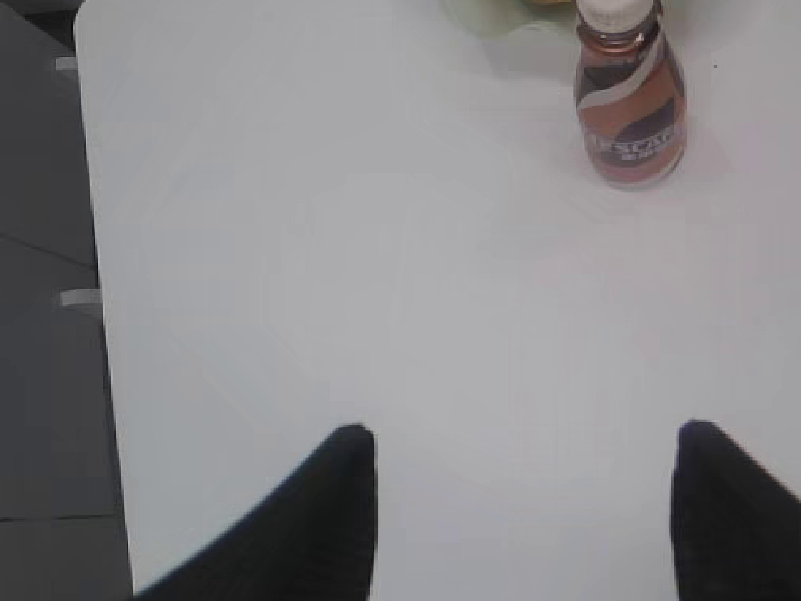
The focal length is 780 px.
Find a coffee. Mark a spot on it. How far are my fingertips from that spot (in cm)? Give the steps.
Where the fingertips would meet: at (523, 478), depth ≈ 12.0 cm
Coffee: at (630, 95), depth ≈ 36.8 cm
Ahead = object depth - fingertip depth = 36.8 - 12.0 = 24.8 cm
Right of the fingertips ≈ 5.5 cm
Down from the fingertips ≈ -11.5 cm
Straight-line distance = √(ahead² + right² + down²) = √(24.8² + 5.5² + (-11.5)²) = 27.9 cm
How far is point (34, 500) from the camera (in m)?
1.104
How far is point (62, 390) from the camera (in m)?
1.205
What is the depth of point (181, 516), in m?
0.475
